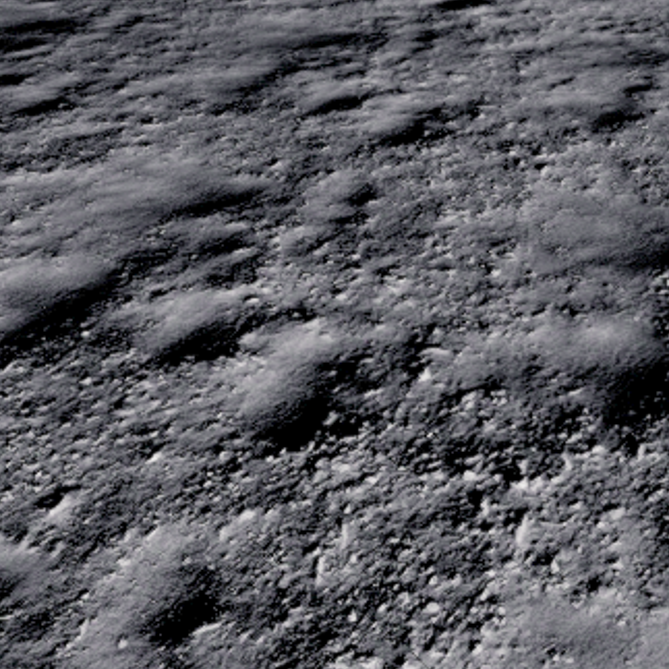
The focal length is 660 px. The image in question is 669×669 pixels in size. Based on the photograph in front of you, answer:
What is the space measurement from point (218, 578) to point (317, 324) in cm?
210

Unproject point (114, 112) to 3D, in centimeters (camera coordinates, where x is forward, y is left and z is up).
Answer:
(793, 236, 234)

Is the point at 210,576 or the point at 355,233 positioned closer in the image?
the point at 210,576

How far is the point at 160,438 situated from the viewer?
407cm

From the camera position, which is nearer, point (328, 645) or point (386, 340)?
point (328, 645)

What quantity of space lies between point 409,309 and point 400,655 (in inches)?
104

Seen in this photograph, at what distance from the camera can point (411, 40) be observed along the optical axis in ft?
30.4

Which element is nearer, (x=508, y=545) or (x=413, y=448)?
(x=508, y=545)

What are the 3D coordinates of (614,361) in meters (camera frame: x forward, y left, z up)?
(4.38, -1.90, -0.20)

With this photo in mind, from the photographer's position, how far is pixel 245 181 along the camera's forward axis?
657cm

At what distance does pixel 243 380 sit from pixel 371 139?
3668 millimetres

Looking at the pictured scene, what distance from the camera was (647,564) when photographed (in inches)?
125

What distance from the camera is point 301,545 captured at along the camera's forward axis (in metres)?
3.41

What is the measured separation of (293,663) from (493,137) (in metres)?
5.74

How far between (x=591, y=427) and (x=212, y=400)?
239 centimetres

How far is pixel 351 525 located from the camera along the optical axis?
11.5ft

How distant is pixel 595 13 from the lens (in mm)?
9739

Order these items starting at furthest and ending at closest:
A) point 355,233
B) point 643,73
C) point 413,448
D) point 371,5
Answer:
point 371,5
point 643,73
point 355,233
point 413,448

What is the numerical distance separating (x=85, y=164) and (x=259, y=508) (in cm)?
466

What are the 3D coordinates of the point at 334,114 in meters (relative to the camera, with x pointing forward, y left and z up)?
(7.64, -0.04, 2.30)

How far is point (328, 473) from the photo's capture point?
3.78 m

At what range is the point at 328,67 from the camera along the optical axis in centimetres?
867

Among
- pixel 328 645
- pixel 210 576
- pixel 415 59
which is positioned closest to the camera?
pixel 328 645
